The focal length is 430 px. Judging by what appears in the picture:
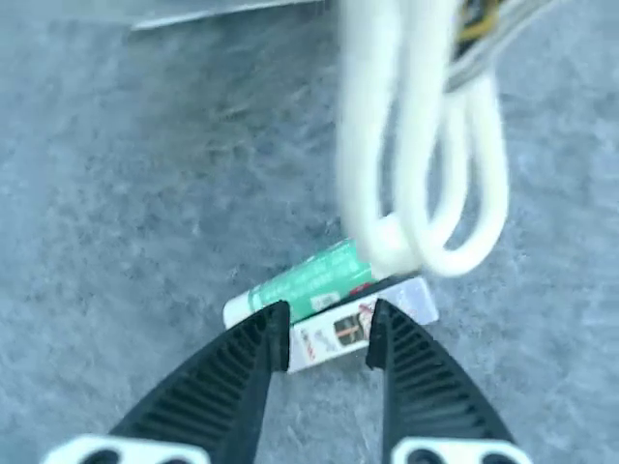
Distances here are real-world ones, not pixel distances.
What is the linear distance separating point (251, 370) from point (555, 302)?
115 mm

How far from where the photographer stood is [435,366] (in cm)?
9.9

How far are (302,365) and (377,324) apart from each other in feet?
0.192

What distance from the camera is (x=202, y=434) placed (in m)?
0.080

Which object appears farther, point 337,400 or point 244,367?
point 337,400

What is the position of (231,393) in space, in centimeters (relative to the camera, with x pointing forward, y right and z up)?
(9.1, -1.8, -3.4)

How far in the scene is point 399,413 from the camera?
0.084m

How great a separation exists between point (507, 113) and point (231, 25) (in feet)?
0.390

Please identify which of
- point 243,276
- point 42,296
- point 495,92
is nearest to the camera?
point 495,92

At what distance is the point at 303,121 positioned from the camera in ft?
0.591

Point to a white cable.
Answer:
(427, 146)

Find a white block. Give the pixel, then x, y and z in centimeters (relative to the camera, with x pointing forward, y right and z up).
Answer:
(340, 333), at (16.2, 0.8, -3.8)

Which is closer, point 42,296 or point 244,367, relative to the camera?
point 244,367

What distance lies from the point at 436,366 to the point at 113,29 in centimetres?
20.4

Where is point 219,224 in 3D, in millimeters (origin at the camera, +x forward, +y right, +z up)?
(191, -44, 3)

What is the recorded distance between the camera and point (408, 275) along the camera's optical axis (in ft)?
0.556

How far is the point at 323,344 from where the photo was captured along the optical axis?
16.4 centimetres

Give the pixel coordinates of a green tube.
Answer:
(307, 281)

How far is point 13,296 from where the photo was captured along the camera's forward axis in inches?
8.69

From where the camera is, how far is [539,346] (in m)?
0.158
